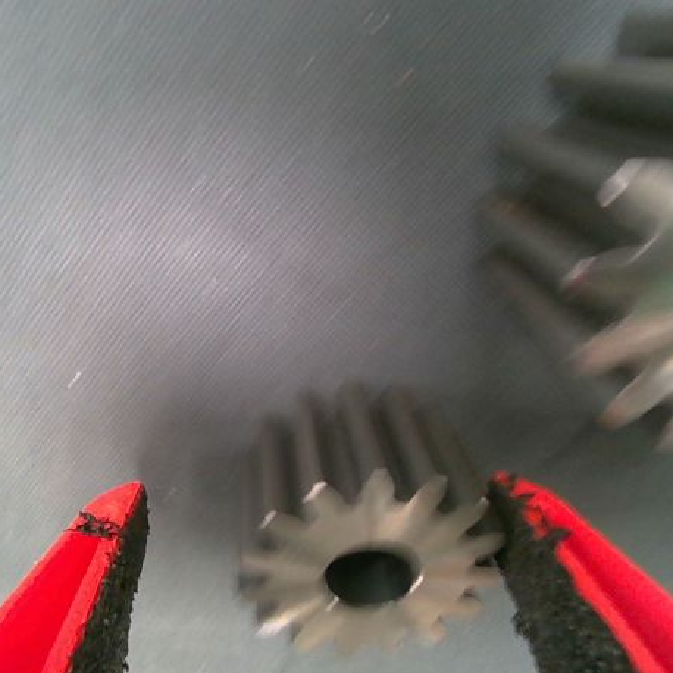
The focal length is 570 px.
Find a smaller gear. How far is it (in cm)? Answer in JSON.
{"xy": [369, 564], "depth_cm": 9.5}
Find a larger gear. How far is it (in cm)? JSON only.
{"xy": [631, 265], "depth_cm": 6.0}
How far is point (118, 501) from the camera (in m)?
0.082
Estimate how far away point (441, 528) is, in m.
0.084
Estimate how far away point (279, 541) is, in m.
0.084
